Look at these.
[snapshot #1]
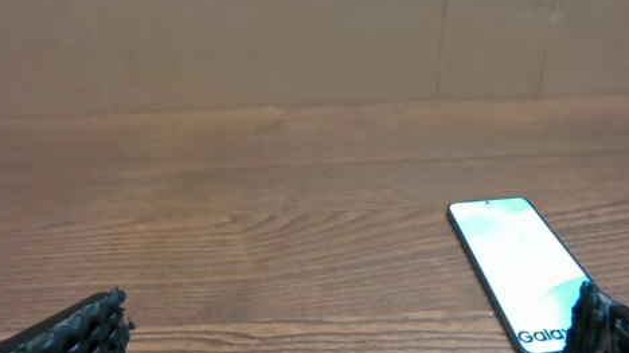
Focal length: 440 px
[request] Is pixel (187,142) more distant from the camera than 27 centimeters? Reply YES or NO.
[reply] YES.
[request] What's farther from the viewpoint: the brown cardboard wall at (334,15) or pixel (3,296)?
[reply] brown cardboard wall at (334,15)
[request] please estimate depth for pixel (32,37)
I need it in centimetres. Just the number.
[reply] 58
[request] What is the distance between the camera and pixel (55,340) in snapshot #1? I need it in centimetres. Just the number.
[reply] 7
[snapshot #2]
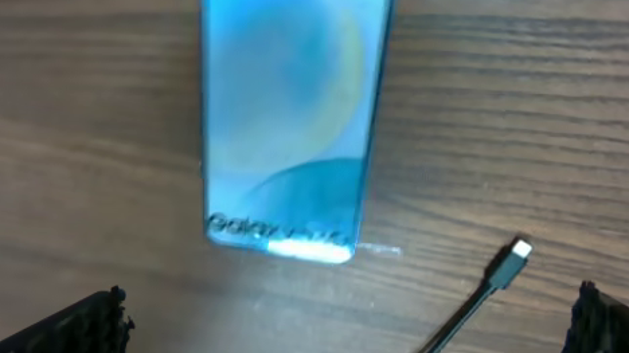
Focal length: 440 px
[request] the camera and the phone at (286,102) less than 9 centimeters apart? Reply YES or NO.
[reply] NO.
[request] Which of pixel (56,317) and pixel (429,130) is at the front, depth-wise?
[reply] pixel (56,317)
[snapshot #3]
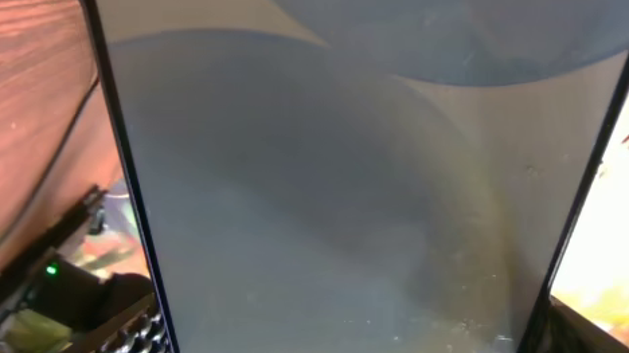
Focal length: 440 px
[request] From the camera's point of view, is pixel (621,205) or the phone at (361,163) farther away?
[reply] pixel (621,205)
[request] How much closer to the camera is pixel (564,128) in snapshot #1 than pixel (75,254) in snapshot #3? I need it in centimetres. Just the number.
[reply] 9
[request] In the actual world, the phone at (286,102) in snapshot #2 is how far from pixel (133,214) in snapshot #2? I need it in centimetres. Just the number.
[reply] 11
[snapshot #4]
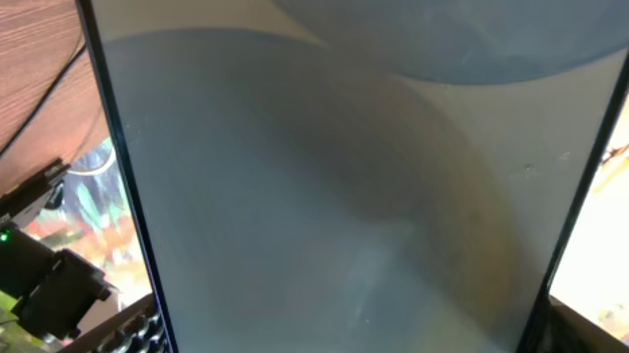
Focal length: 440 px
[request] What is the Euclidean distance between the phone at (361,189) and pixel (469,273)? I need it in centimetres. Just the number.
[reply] 3
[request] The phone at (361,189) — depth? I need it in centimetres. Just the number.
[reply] 7
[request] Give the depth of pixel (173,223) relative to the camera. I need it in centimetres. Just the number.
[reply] 8
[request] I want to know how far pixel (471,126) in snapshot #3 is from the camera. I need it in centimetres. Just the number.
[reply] 6
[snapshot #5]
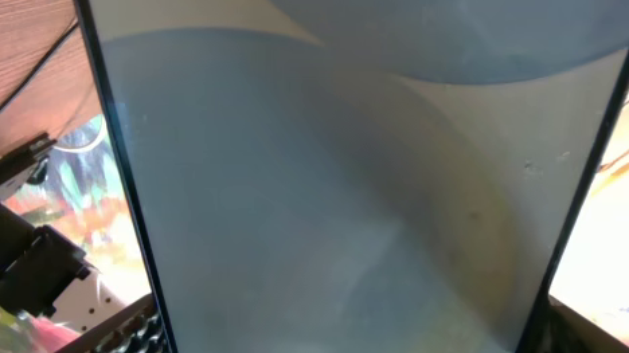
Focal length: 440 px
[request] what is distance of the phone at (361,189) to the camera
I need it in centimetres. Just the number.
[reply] 7
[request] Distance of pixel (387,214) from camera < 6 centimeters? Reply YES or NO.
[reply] NO.
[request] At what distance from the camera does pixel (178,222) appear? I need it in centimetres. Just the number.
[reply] 8
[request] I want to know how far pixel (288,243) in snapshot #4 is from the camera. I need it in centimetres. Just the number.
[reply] 8
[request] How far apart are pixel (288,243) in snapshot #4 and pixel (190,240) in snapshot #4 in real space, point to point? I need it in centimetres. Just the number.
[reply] 2
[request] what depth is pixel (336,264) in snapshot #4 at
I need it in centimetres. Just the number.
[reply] 8
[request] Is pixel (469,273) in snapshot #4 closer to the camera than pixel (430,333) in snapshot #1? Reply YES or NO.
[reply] YES.
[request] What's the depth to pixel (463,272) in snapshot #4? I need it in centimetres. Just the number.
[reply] 8
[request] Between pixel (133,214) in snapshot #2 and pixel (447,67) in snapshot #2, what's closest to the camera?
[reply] pixel (447,67) in snapshot #2
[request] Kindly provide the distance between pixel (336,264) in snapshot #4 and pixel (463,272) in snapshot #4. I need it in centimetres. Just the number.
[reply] 2
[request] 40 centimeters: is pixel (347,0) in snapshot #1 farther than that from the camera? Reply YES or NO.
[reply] YES.
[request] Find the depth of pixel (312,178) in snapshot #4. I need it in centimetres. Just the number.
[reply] 7
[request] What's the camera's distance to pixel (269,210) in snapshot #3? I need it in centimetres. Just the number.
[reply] 7
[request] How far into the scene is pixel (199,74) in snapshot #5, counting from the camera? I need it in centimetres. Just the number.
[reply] 6
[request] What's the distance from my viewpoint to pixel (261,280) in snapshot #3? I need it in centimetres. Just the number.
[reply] 8
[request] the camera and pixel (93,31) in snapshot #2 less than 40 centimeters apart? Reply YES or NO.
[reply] YES.
